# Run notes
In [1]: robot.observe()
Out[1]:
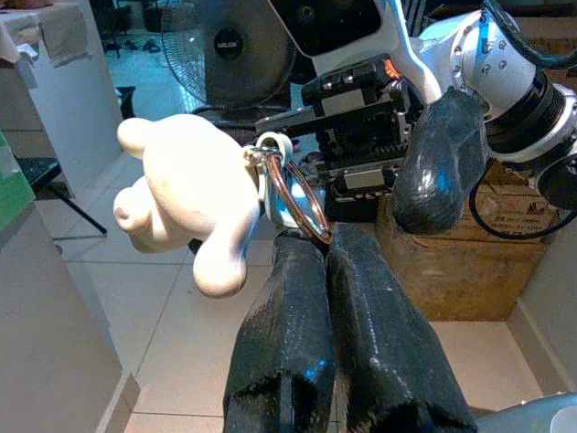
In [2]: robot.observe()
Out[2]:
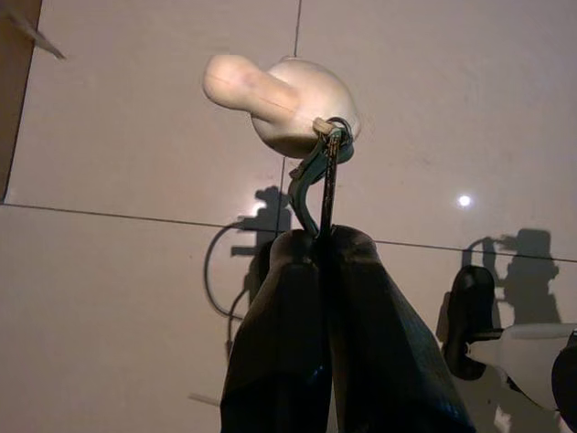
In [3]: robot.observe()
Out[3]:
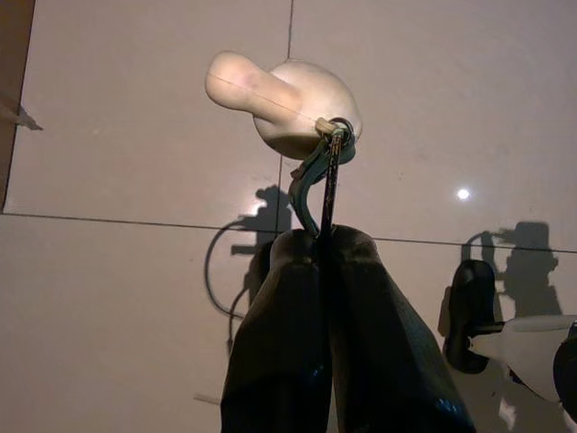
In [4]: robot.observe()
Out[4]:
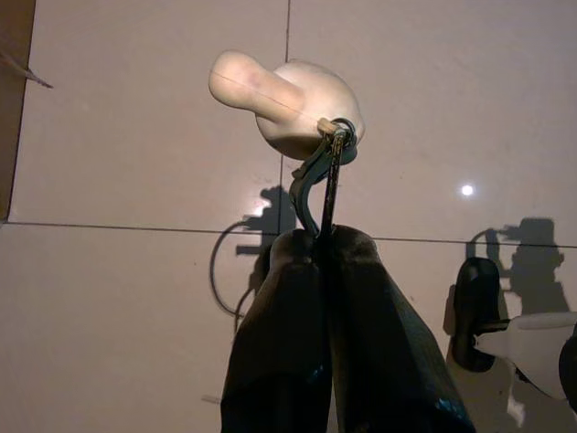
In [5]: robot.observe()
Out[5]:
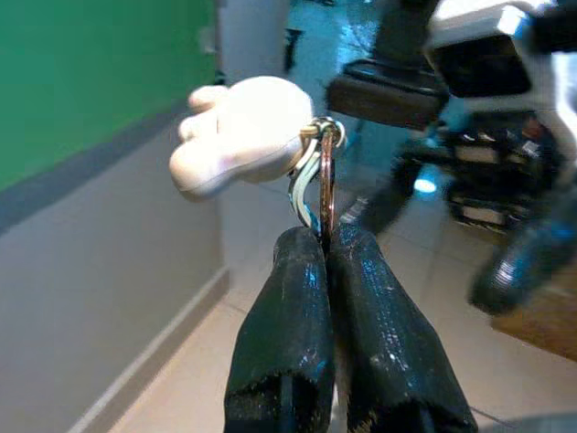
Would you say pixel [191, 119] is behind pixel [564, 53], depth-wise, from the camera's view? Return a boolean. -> false
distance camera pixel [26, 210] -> 46.7 cm
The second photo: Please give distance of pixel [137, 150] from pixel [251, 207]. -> 20.7 cm
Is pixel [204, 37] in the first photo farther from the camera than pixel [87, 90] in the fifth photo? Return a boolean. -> true
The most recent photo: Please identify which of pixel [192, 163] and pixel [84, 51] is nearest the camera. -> pixel [192, 163]
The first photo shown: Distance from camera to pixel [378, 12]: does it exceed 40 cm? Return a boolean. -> false
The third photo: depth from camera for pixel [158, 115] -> 59.9 cm
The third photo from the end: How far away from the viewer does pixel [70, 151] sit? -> 59.3 cm
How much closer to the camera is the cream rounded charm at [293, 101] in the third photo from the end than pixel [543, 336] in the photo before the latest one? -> 29.1 cm
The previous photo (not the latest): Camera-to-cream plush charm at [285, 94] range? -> 10.9 cm
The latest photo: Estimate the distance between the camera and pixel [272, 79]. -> 11.2 cm
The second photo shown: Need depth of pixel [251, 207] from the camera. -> 61.7 cm
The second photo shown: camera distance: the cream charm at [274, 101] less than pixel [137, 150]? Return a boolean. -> true
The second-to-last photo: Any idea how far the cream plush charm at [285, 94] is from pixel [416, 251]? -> 57.8 cm
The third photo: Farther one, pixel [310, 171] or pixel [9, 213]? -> pixel [9, 213]
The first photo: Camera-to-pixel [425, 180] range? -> 9.1 cm
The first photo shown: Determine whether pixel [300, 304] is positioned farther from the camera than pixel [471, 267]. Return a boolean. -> false
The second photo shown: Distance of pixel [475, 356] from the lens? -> 56.4 cm
